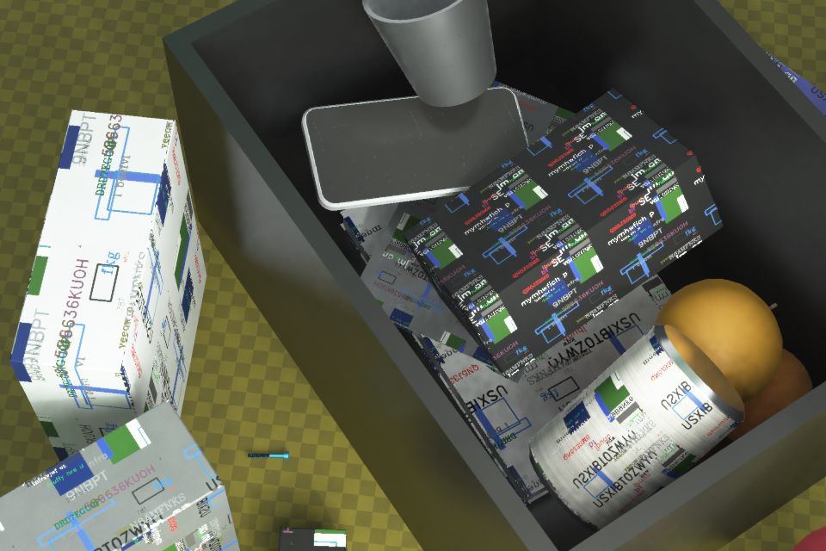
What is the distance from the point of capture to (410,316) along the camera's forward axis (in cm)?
101.4

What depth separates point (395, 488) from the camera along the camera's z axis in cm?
95.6

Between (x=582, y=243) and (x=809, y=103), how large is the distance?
0.159 metres

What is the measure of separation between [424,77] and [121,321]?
24.6 centimetres

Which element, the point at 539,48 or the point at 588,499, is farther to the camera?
the point at 539,48

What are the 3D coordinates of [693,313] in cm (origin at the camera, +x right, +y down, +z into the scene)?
(17.0, 2.3, 90.3)

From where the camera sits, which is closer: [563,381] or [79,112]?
[79,112]

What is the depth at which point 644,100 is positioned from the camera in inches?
40.68

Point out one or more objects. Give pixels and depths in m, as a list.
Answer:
- bolt (271, 455): 1.000 m

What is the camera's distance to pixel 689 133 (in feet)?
3.287

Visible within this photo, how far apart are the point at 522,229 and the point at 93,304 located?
0.835 ft

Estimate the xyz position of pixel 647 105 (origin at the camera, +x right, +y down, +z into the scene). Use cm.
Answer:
(16.2, -11.8, 103.4)

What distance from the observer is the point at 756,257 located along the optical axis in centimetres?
100.7

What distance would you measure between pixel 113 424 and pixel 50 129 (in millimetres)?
323

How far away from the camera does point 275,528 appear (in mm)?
981

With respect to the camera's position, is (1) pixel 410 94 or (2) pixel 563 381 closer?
(2) pixel 563 381

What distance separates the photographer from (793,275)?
976mm

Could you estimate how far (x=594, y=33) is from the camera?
104.9 centimetres
